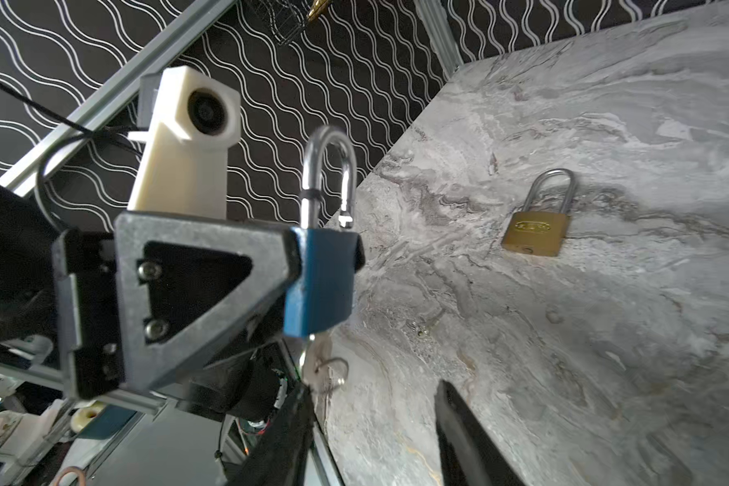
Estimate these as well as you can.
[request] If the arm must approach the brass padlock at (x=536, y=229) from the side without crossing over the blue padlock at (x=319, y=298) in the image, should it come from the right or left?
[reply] right
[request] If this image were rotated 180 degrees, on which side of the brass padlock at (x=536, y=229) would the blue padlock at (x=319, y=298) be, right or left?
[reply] right
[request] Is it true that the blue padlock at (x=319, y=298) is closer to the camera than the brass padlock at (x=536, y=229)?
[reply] yes
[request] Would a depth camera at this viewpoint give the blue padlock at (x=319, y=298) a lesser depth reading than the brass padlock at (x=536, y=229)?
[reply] yes
